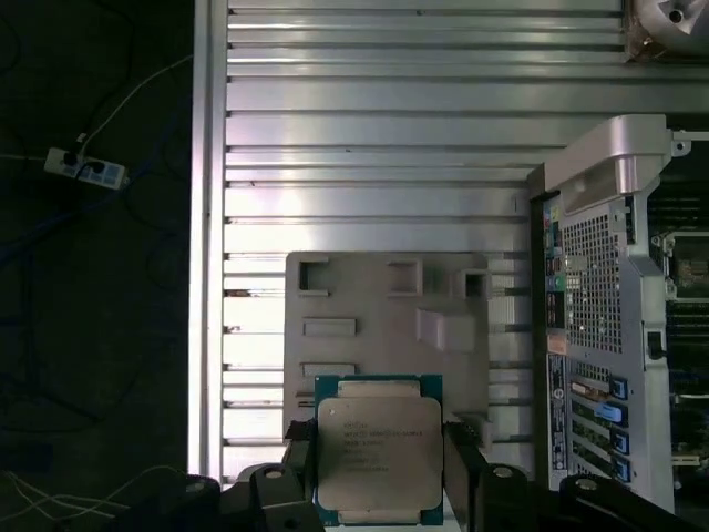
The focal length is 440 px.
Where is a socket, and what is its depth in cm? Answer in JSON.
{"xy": [114, 176], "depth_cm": 128.7}
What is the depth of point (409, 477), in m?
0.143
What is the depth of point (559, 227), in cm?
42.8
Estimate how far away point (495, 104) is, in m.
0.489
